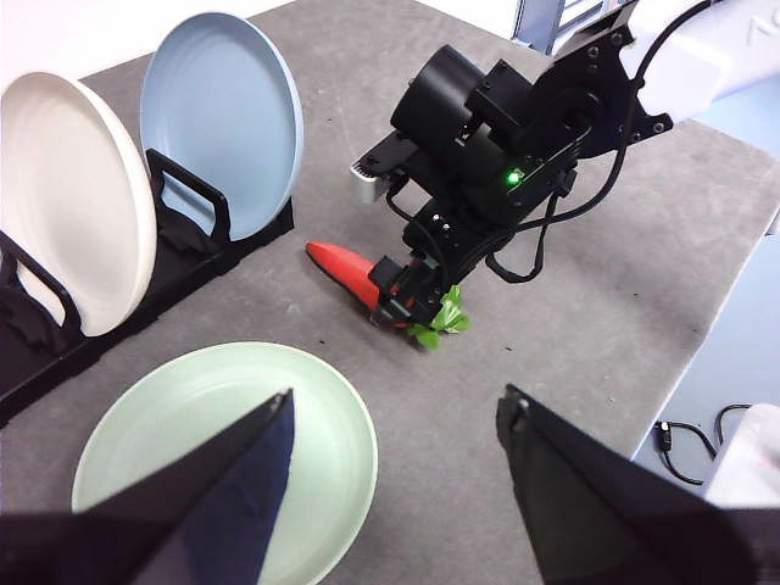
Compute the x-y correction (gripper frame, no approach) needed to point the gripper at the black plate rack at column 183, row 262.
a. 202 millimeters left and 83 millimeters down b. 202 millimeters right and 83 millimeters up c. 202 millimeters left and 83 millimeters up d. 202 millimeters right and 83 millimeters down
a

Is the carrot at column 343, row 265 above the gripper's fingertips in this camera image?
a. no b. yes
b

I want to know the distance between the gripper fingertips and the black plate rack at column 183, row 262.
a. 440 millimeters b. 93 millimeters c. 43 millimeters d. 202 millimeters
a

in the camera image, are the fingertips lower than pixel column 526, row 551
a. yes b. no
b

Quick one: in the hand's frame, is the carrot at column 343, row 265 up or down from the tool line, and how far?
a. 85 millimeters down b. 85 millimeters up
a

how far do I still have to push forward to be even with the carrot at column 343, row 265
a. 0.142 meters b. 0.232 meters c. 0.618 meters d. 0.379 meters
d

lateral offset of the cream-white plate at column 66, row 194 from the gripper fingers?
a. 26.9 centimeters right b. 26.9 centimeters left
b

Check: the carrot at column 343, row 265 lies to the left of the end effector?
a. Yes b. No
a

